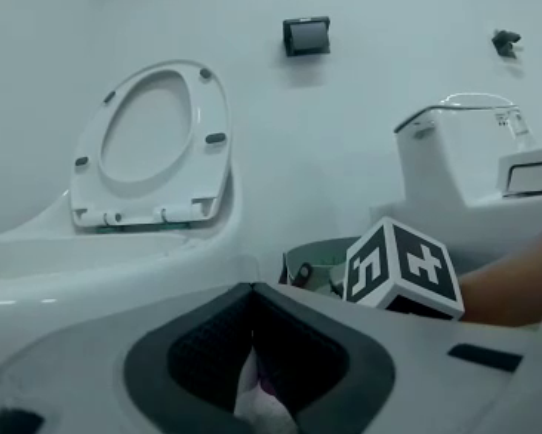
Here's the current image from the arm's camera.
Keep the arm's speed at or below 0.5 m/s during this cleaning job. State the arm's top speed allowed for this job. 0.5 m/s
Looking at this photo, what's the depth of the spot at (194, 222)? 36.5 centimeters
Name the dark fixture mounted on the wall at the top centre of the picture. Toilet paper holder
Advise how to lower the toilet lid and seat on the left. Hold the free edge and guide it down slowly so it doesn't slam.
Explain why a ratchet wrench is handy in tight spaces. It can keep turning a fastener with short back-and-forth strokes without being lifted off and reset.
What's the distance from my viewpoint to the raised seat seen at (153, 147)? 41.7 centimeters
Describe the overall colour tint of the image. Cool, bluish-green tint
